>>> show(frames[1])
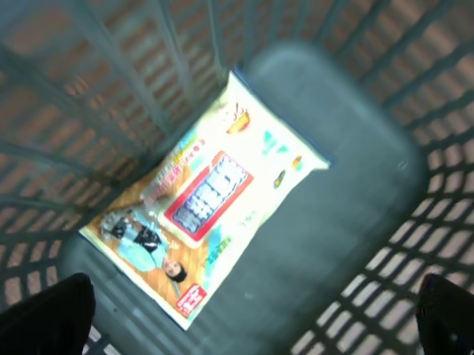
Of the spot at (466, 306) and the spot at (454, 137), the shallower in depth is the spot at (466, 306).
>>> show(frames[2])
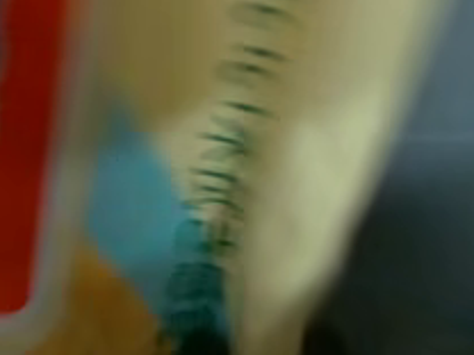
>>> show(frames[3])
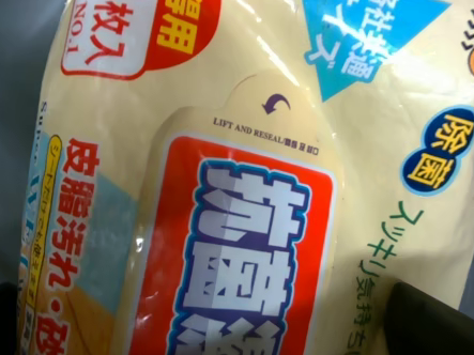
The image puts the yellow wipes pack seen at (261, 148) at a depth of 7 cm.
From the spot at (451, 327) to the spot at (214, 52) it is 7 cm.
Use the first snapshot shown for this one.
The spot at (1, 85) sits 15 cm from the camera.
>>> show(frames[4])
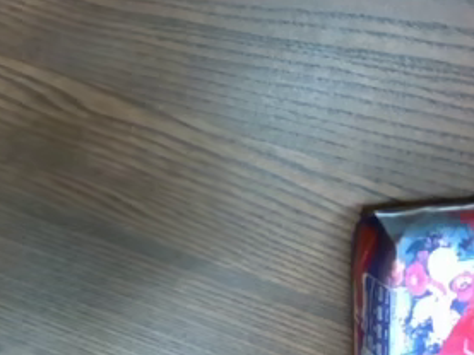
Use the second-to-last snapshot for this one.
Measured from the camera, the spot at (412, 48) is 8 cm away.
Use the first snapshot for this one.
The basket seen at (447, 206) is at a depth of 29 cm.
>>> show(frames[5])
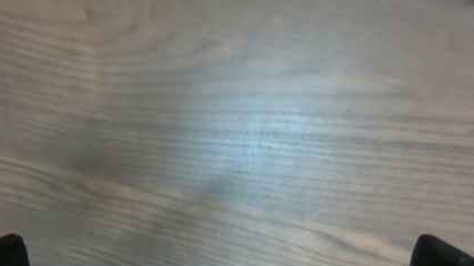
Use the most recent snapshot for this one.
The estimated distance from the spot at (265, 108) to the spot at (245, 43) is 5 cm.
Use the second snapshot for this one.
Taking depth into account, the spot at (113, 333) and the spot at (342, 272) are 4 cm apart.
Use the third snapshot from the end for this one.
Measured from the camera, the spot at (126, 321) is 6 cm away.
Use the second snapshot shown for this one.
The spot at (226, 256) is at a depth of 11 cm.
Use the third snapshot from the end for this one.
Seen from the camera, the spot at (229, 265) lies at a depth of 7 cm.
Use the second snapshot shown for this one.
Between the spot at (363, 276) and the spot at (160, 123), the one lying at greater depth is the spot at (363, 276).
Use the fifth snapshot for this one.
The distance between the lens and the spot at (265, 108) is 29 cm.
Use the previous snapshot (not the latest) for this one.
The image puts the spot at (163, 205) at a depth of 31 cm.
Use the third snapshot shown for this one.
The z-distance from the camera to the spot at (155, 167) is 6 cm.
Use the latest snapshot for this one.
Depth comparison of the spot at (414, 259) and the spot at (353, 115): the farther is the spot at (353, 115).
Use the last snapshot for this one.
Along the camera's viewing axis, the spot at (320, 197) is 29 cm out.
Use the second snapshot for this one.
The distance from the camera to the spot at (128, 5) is 10 cm.
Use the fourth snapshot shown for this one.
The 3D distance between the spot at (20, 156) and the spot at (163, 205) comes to 8 cm.
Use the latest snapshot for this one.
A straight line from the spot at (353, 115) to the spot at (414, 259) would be 22 cm long.
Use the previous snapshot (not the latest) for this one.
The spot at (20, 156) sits 30 cm from the camera.
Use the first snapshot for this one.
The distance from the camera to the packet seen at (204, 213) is 30 cm.
